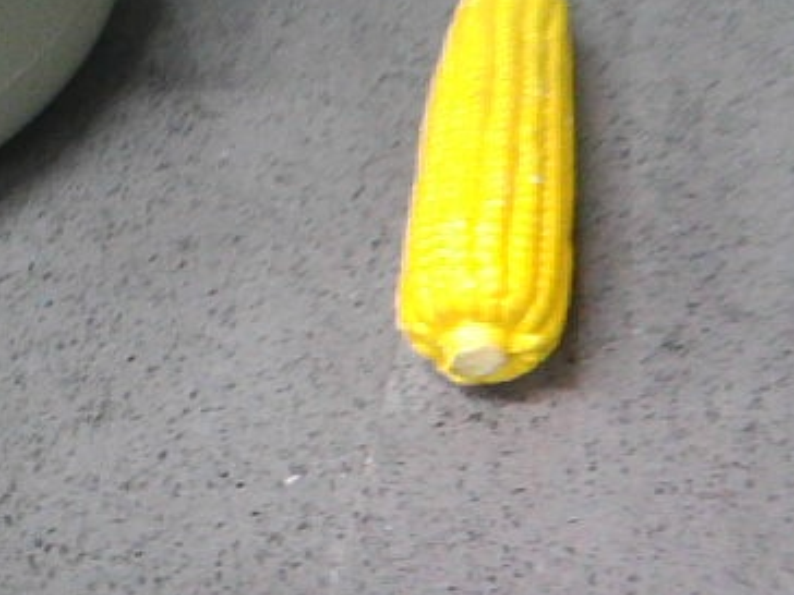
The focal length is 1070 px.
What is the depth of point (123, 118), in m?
0.388
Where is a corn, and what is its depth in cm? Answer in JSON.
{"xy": [489, 258], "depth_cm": 28.7}
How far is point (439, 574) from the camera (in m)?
0.293
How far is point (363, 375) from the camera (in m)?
0.327
